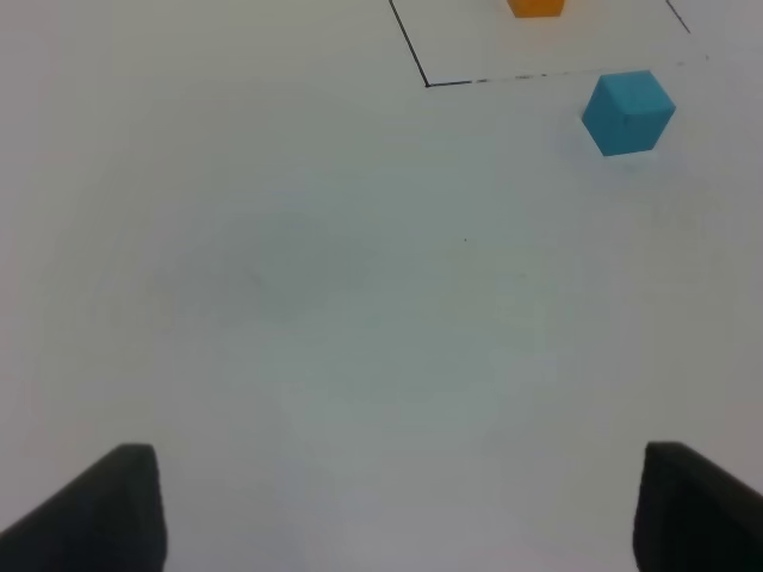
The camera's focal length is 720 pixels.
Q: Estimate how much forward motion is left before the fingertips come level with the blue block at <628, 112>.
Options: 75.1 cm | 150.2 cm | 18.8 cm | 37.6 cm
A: 37.6 cm
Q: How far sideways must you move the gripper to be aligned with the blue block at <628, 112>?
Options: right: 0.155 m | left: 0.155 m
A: right: 0.155 m
